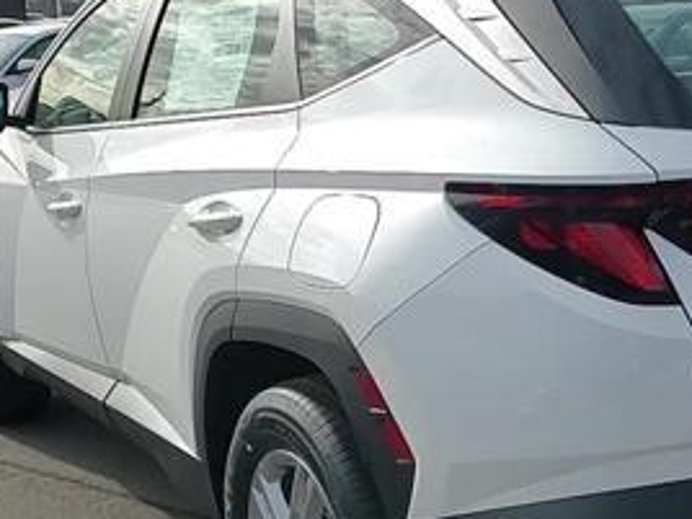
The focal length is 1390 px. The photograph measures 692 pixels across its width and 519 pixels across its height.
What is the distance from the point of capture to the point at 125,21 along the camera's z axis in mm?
4383

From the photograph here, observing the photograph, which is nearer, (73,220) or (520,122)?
(520,122)

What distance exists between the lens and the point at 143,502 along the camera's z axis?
477 cm

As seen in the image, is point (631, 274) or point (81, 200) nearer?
point (631, 274)

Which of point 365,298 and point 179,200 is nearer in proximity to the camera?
point 365,298

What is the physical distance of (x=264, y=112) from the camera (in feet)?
11.1

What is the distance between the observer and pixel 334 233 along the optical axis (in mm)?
2864

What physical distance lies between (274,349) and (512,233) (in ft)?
2.80

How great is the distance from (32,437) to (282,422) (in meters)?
2.79

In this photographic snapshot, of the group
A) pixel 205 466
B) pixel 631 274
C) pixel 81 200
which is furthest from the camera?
pixel 81 200

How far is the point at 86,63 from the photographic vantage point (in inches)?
182

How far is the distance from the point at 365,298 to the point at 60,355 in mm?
2168

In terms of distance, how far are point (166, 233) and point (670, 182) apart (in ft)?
5.41

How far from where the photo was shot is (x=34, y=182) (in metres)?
4.68

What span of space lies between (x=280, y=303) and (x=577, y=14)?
0.89 m

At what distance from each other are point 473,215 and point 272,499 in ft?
3.35

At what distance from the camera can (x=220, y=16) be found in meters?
3.78

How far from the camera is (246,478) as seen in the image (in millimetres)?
3296

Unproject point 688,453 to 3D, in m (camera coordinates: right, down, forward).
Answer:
(0.60, 0.34, 2.40)

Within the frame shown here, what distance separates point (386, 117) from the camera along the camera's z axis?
9.51ft

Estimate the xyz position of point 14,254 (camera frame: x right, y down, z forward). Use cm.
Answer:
(-112, -2, 495)

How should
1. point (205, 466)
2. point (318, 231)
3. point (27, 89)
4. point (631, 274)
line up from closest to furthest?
point (631, 274) < point (318, 231) < point (205, 466) < point (27, 89)

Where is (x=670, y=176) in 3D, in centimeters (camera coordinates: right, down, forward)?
(56, -14, 238)
